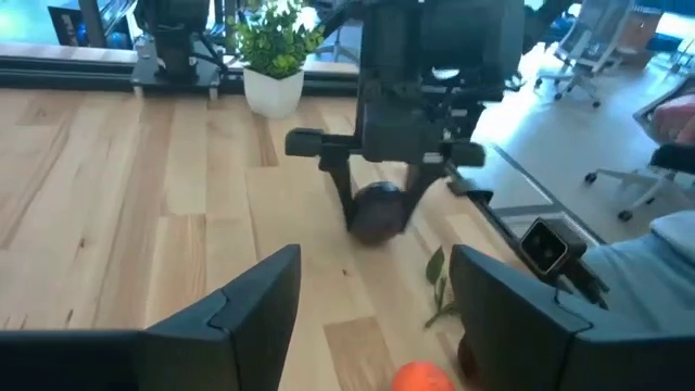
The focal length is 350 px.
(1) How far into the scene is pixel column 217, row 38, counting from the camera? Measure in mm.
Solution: 554
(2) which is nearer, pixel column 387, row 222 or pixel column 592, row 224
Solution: pixel column 387, row 222
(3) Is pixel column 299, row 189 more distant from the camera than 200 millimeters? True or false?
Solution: true
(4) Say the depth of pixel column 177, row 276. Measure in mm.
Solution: 300
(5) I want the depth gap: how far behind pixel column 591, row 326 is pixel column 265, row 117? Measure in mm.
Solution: 488
